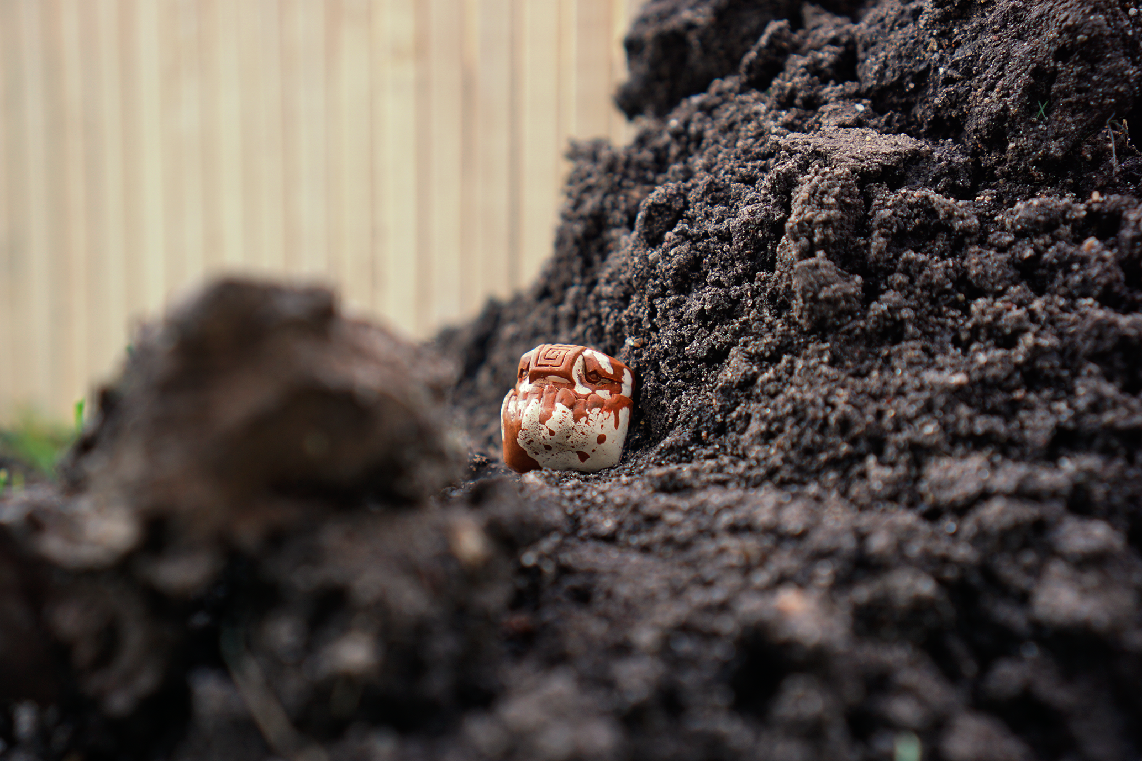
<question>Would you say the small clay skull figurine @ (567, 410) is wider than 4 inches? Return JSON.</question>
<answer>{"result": false}</answer>
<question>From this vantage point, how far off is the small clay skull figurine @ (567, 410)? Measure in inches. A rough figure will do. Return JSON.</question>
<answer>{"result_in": 10}</answer>
